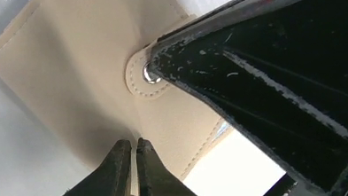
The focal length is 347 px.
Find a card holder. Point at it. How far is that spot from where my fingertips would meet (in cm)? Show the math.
Where the fingertips would meet: pixel (133, 148), depth ≈ 14.9 cm
Card holder: pixel (82, 42), depth ≈ 14.0 cm
Forward = object depth − fingertip depth = 14.0 − 14.9 = -0.9 cm
Right of the fingertips ≈ -2.1 cm
Down from the fingertips ≈ -4.4 cm
Straight-line distance = √(forward² + right² + down²) = √((-0.9)² + (-2.1)² + (-4.4)²) = 5.0 cm
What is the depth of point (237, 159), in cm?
20.0
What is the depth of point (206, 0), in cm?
17.1
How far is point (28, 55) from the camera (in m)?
0.133
